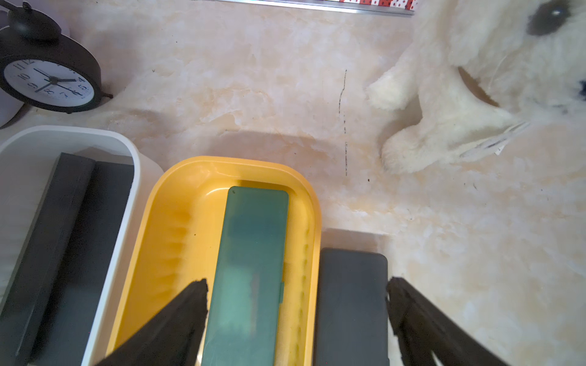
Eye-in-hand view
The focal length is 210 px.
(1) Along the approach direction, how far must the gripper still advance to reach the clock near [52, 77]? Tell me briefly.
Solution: Still 0.211 m.
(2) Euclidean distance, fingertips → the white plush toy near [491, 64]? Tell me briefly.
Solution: approx 0.167 m
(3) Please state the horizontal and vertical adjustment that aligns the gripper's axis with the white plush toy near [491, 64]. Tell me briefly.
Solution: You'd move 0.116 m to the right and 0.091 m up.
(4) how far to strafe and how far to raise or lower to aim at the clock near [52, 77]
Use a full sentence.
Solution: 0.300 m to the left and 0.081 m up should do it.
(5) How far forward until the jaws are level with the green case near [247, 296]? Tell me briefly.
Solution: Roughly 0.073 m ahead of the tips.
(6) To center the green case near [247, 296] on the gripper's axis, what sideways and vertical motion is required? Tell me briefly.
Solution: Shift 0.049 m to the left and 0.102 m down.
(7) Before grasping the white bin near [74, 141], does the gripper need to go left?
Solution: Yep
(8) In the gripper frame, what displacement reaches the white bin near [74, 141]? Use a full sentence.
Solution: Shift 0.252 m to the left, 0.021 m up and 0.160 m forward.
